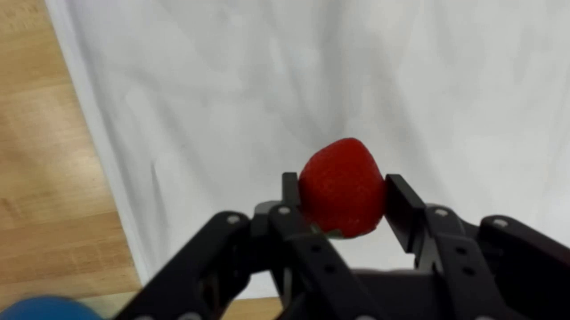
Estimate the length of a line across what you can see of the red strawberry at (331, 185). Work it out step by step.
Physical size ≈ 4.6 cm
Edge pixels: (313, 155), (361, 235)
Size in pixels = √((361 - 313)² + (235 - 155)²) = 93 px
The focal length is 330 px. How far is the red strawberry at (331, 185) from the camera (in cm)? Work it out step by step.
Distance = focal length × physical size / size in pixels = 330 × 4.6 / 93 = 16.3 cm
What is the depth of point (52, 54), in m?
0.20
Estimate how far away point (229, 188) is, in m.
0.23
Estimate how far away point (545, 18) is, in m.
0.18
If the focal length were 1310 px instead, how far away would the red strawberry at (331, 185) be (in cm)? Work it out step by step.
Distance = focal length × physical size / size in pixels = 1310 × 4.6 / 93 = 64.8 cm
